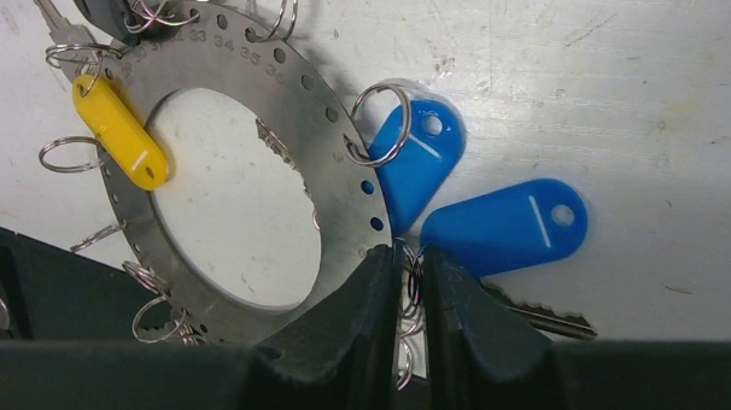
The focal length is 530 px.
Suppose you tipped the photo onto its side so its top edge faced right. Which of the yellow-headed key located at (104, 112) or the blue tag located at (516, 227) would sit nearer the left edge?
(A) the blue tag
(B) the yellow-headed key
=> (A)
Which way would a fan aimed from the yellow-headed key located at (104, 112) at the blue tag located at (516, 227) push the air, left or right as seen by the camera?
(A) left
(B) right
=> (B)
If the yellow-headed key located at (104, 112) is pushed straight away from the blue tag located at (516, 227), which way does the yellow-headed key located at (104, 112) slide in the image, left or right?
(A) left
(B) right
=> (A)
